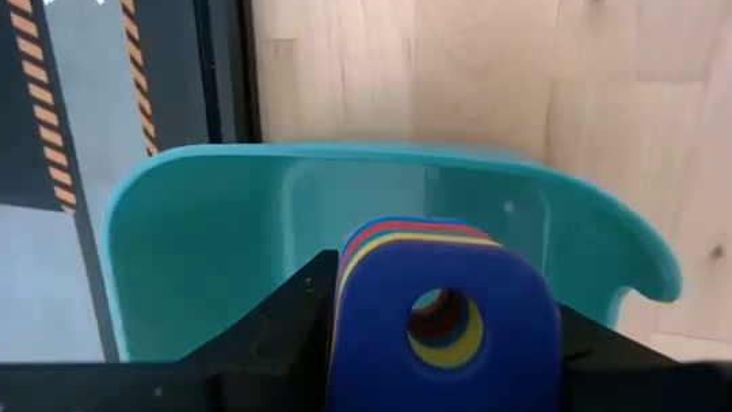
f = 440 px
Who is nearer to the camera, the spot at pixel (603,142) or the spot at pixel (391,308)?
The spot at pixel (391,308).
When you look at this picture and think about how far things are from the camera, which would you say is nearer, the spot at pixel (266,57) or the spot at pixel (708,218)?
The spot at pixel (708,218).
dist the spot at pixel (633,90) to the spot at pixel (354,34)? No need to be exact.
10 centimetres.
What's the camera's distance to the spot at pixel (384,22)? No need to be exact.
16 centimetres.
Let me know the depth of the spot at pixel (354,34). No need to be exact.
17 centimetres.
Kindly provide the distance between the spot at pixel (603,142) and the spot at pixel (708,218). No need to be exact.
4 centimetres.
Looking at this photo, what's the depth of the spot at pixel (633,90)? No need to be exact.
15 centimetres.
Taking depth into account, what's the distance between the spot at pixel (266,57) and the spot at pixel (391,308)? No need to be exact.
15 centimetres.
